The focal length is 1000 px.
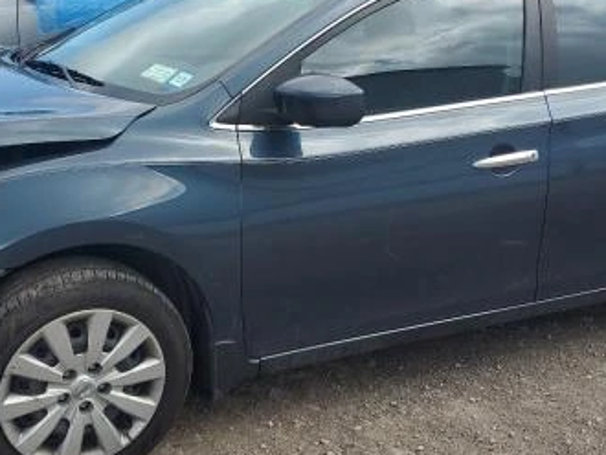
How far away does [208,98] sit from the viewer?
3.24 m

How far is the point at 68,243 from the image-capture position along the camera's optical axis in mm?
2926

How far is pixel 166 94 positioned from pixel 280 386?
1.25m

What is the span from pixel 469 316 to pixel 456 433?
0.45 metres

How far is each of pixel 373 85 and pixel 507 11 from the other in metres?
0.70

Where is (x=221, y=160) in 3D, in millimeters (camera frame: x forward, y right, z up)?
(3152, -257, 211)

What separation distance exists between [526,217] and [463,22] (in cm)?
76

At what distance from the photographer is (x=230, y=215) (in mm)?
3165

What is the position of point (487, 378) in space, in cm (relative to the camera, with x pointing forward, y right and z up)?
(402, 74, -60)

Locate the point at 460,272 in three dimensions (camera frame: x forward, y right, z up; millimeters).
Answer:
(3653, 571, -163)

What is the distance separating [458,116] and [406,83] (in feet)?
0.74

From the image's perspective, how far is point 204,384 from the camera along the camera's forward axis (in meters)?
3.36

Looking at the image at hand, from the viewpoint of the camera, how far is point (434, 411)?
374 centimetres

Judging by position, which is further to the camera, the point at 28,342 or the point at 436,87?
the point at 436,87

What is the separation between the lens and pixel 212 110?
126 inches

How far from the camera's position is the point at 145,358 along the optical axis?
3.14 meters

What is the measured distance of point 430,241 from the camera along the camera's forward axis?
354 centimetres

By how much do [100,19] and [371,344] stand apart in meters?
1.80

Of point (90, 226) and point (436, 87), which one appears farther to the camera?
point (436, 87)

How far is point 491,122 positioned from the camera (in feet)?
11.9

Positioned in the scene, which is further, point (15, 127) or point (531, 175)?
point (531, 175)
